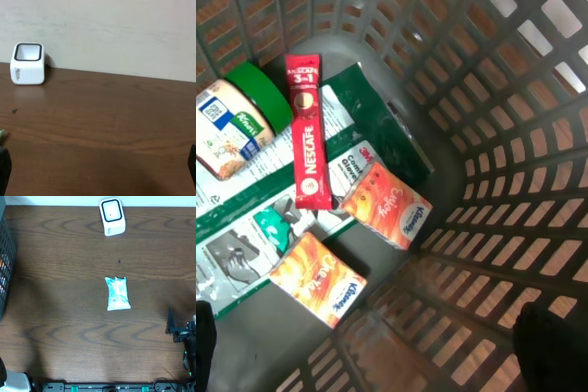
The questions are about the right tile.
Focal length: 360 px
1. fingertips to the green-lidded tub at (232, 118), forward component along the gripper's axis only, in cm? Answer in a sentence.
In the gripper's forward direction, the gap from the tips to the green-lidded tub at (232, 118) measures 20.2 cm.
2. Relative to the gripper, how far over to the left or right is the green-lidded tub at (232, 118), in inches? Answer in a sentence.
The TCP must translate sideways to align with the green-lidded tub at (232, 118), by 3.9 in to the left.
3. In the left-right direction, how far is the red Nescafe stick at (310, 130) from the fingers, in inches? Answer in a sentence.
The left/right displacement of the red Nescafe stick at (310, 130) relative to the tool tip is 2.0 in to the left.
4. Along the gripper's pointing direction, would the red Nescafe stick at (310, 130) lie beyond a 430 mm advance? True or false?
false
